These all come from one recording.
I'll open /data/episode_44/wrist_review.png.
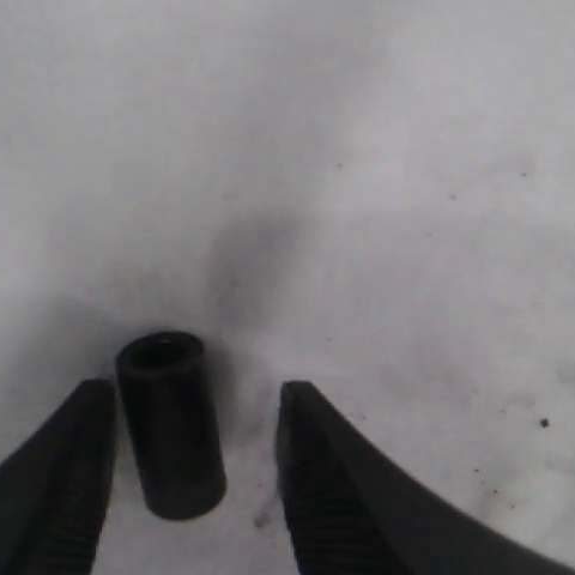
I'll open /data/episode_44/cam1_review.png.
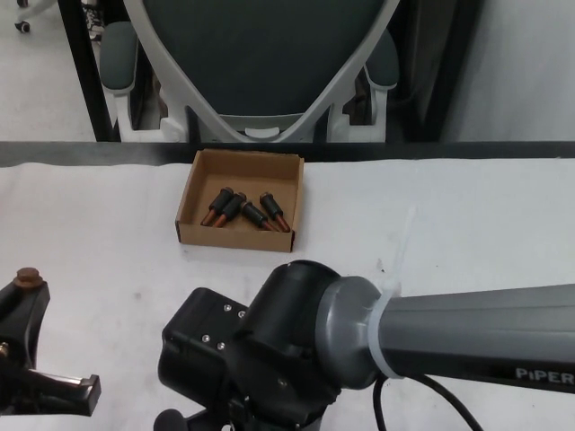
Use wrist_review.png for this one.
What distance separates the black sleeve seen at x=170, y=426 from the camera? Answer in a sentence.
The range from the camera to the black sleeve seen at x=170, y=426 is 111 millimetres.
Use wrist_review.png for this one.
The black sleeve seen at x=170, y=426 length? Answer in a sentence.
Lengthwise, the black sleeve seen at x=170, y=426 comes in at around 38 millimetres.
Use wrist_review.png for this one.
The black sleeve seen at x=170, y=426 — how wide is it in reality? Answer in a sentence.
The estimated width of the black sleeve seen at x=170, y=426 is 18 millimetres.
